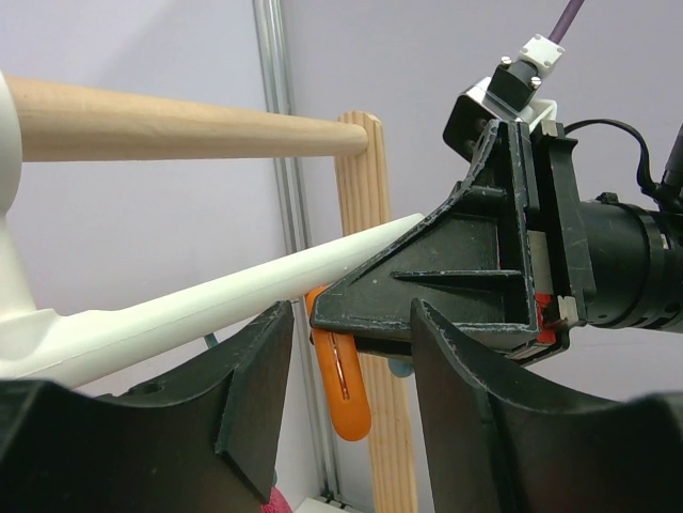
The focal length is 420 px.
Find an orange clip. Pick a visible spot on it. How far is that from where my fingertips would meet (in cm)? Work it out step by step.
Where the fingertips would meet: pixel (349, 311), depth ~ 14.9 cm
Orange clip: pixel (335, 347), depth ~ 16.0 cm
Forward = object depth - fingertip depth = 16.0 - 14.9 = 1.1 cm
Right of the fingertips ~ -0.5 cm
Down from the fingertips ~ 1.5 cm
Total distance = sqrt(forward**2 + right**2 + down**2) = sqrt(1.1**2 + (-0.5)**2 + 1.5**2) = 1.9 cm
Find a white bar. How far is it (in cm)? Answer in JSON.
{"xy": [75, 350], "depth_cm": 12.4}
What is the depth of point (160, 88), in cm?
47.6
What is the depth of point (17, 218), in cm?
36.1
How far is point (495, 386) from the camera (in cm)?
7.3
